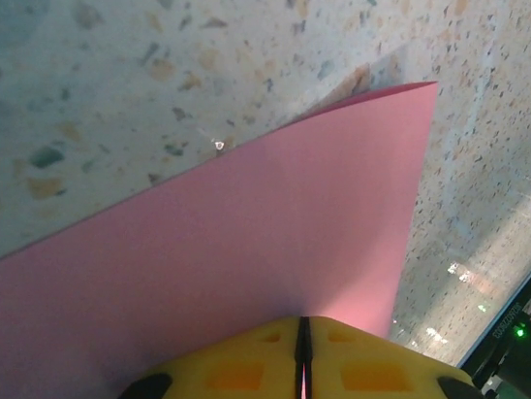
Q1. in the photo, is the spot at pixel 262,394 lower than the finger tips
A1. yes

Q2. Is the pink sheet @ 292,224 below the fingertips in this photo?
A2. no

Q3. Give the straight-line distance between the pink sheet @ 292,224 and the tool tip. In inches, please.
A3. 1.4 inches

